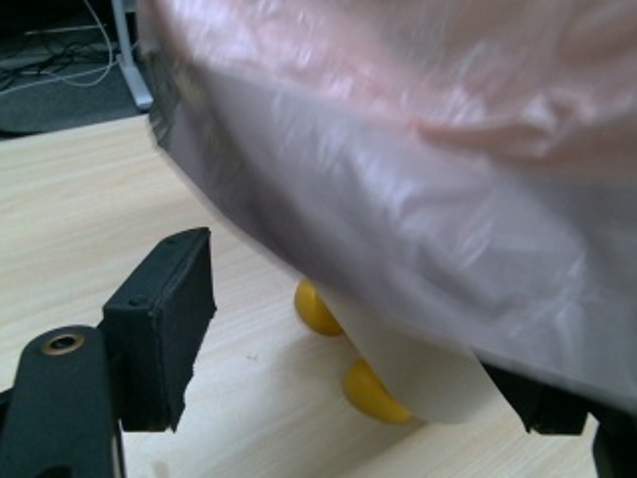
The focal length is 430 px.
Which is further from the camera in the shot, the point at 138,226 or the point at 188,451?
the point at 138,226

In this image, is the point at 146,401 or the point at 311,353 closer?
the point at 146,401

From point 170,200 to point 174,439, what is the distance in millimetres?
211

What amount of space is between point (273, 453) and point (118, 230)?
217 mm

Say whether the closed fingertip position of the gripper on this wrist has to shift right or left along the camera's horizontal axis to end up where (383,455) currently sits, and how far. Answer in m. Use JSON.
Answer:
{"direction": "right", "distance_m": 0.032}

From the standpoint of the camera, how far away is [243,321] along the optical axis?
295 millimetres

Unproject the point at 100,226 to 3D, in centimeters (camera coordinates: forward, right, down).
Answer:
(34.7, -17.9, -1.1)

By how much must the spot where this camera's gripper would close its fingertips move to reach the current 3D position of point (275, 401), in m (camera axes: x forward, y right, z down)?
(0.145, -0.030, 0.090)

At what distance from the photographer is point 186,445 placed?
23.3 centimetres

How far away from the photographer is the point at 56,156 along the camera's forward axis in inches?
16.01

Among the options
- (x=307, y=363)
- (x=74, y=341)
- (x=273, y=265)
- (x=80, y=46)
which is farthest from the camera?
(x=80, y=46)

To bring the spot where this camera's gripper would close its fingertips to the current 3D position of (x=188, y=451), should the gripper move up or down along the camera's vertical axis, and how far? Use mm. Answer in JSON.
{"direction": "down", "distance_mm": 108}

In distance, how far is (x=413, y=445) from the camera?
252 mm

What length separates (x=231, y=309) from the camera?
11.86 inches

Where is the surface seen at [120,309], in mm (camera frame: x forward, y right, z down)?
(67, -31, 11)

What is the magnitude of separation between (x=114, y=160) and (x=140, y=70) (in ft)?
5.62

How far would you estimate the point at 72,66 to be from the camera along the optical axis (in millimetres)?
1860

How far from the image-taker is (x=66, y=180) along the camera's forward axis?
384 mm

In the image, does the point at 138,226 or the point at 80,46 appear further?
the point at 80,46

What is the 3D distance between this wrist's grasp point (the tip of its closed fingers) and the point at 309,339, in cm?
19.0

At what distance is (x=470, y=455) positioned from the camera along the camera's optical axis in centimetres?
25.3

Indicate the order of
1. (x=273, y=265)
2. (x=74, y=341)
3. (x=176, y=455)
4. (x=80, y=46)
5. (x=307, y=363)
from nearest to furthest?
(x=74, y=341) < (x=176, y=455) < (x=307, y=363) < (x=273, y=265) < (x=80, y=46)

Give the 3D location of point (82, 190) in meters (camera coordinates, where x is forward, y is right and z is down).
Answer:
(0.376, -0.211, -0.044)

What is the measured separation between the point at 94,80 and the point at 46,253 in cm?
180.0

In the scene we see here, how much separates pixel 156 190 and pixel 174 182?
0.73 inches

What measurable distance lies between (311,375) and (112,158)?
0.29 m

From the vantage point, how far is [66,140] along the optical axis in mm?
425
